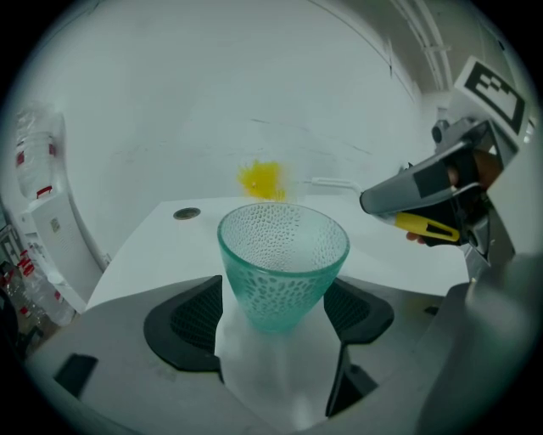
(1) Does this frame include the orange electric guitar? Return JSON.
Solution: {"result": false}
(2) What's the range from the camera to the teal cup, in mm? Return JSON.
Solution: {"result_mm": 102}
